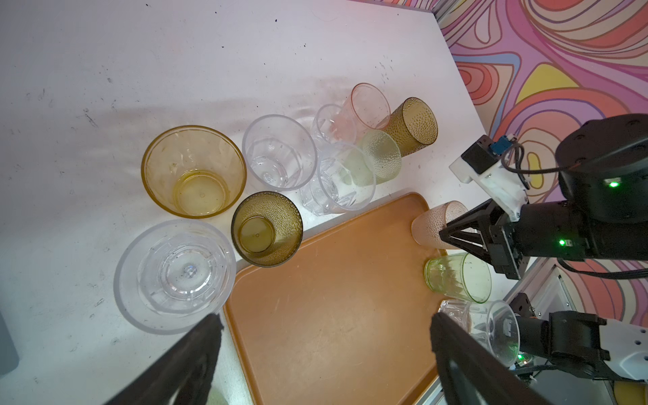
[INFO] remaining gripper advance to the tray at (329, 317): 0.15 metres
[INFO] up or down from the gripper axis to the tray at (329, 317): down
